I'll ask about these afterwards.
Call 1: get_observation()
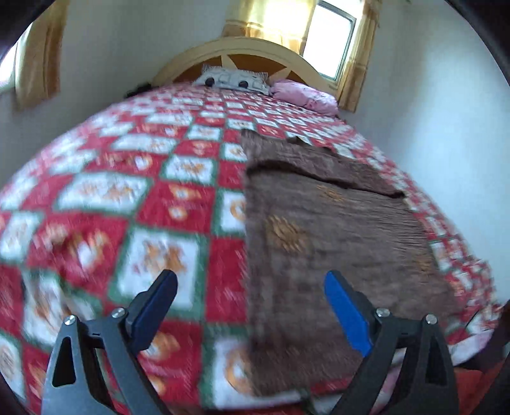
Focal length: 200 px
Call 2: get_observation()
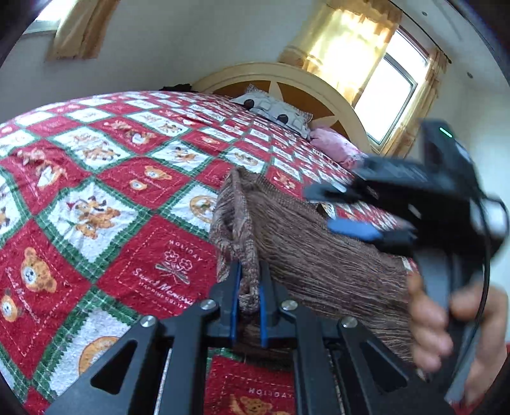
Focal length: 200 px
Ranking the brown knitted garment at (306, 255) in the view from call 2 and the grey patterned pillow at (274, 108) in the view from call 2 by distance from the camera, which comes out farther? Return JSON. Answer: {"answer": "grey patterned pillow"}
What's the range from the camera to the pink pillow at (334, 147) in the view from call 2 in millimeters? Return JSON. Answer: {"answer_mm": 1176}
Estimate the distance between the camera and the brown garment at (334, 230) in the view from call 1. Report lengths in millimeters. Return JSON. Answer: {"answer_mm": 257}
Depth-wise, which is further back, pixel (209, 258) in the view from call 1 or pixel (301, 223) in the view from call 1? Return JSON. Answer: {"answer": "pixel (301, 223) in the view from call 1"}
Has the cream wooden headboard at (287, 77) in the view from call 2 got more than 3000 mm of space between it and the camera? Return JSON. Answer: {"answer": false}
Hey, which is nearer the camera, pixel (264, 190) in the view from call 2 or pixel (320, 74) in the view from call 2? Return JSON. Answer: {"answer": "pixel (264, 190) in the view from call 2"}
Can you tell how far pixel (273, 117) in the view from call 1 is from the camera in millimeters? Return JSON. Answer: {"answer_mm": 730}
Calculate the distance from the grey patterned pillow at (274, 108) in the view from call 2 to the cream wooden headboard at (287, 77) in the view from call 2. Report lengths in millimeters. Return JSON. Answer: {"answer_mm": 411}
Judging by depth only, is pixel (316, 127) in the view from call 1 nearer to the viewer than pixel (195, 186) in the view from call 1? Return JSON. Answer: {"answer": false}
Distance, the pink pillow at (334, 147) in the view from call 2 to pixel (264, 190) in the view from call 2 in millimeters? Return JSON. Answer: {"answer_mm": 1142}
